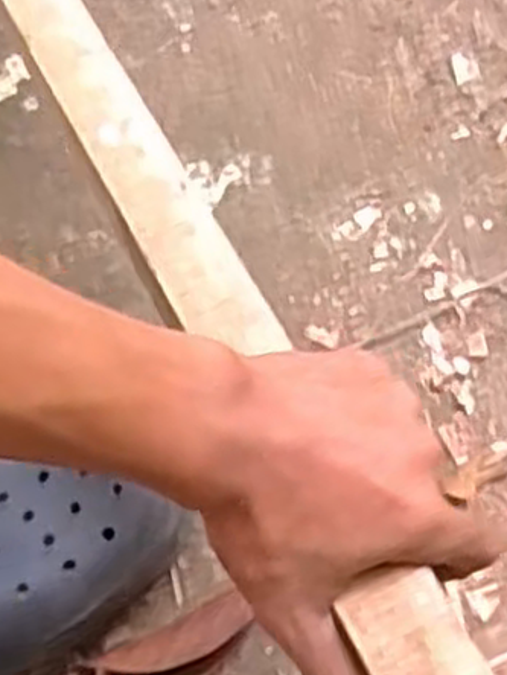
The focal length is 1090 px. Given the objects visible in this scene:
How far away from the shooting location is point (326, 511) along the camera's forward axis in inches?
14.86

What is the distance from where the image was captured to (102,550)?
0.60 m

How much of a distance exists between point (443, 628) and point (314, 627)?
0.148ft

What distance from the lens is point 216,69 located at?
0.79 m

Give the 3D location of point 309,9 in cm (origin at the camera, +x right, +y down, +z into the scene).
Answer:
(4.3, -24.9, 80.9)

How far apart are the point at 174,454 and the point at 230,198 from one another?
425 millimetres

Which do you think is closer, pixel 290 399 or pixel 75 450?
pixel 75 450

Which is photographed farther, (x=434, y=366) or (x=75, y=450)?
(x=434, y=366)

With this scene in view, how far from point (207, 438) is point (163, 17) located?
0.54m

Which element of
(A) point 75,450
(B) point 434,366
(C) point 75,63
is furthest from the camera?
(B) point 434,366

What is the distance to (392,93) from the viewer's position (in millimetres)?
774

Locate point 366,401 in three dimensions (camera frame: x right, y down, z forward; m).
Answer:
(0.041, 0.023, 0.398)

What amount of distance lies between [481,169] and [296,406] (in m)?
0.41

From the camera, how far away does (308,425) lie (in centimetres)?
38.4

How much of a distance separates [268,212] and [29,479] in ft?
0.80

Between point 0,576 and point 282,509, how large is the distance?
10.59 inches

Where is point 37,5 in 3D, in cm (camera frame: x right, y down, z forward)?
(-11.7, -18.0, 58.3)

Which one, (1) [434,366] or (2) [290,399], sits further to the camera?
(1) [434,366]

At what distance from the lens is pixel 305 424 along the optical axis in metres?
0.38

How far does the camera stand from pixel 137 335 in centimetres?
34.4

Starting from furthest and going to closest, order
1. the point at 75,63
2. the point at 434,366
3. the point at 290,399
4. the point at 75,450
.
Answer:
the point at 434,366 > the point at 75,63 > the point at 290,399 > the point at 75,450

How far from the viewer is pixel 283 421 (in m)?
0.38

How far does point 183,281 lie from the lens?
0.47m
